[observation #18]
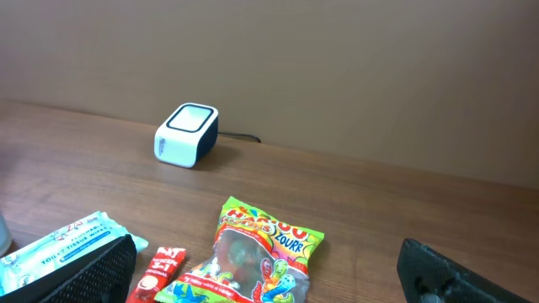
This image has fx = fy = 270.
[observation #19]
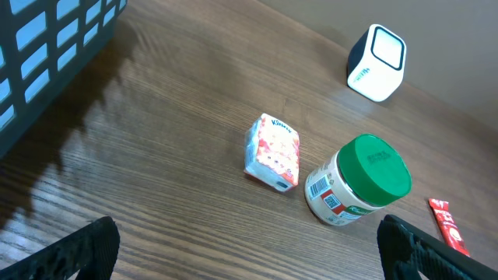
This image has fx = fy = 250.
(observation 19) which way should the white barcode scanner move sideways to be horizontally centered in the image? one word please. left
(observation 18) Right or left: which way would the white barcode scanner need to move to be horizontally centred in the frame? right
